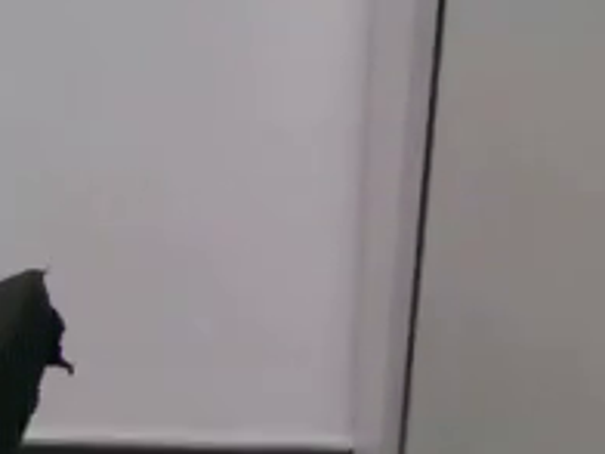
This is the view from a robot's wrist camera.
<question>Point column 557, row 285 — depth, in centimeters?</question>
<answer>The camera is 39.8 cm from point column 557, row 285.</answer>
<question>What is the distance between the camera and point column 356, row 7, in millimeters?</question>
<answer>It's roughly 575 mm from the lens.</answer>
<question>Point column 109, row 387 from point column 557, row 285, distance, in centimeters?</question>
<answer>38.5 cm</answer>
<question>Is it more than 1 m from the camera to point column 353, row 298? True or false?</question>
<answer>False</answer>
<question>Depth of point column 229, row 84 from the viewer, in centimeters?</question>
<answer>Approximately 59.5 cm.</answer>
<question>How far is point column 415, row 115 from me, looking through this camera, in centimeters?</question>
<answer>Roughly 36.2 cm.</answer>
